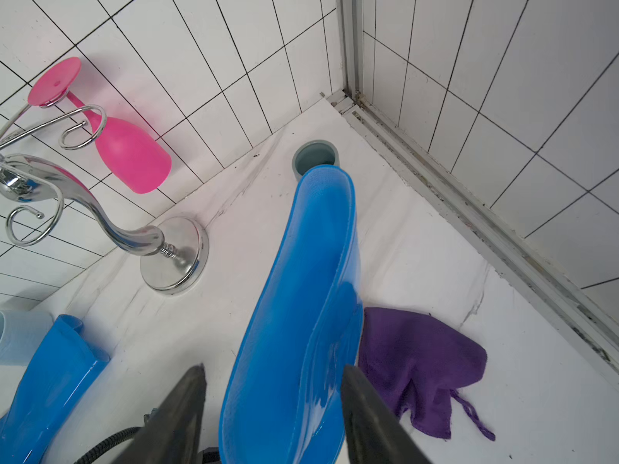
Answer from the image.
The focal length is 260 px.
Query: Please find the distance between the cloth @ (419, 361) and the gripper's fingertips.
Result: 28.3cm
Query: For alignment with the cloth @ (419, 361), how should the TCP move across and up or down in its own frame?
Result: right 16.3cm, down 17.7cm
